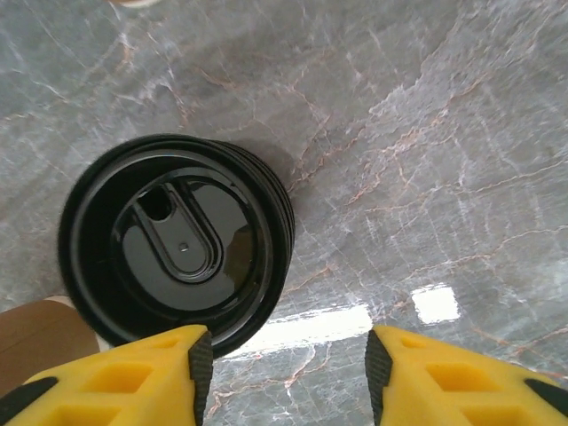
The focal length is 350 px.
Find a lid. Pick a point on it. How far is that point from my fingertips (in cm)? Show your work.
Where the fingertips would meet: pixel (289, 340), depth ≈ 9.3 cm
Lid: pixel (176, 231), depth ≈ 15.0 cm
Forward = object depth - fingertip depth = 15.0 - 9.3 = 5.7 cm
Right of the fingertips ≈ -4.8 cm
Down from the fingertips ≈ -2.6 cm
Total distance = sqrt(forward^2 + right^2 + down^2) = sqrt(5.7^2 + (-4.8)^2 + (-2.6)^2) = 7.9 cm
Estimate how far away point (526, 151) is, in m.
0.169
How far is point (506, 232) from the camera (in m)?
0.177
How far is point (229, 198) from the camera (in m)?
0.149
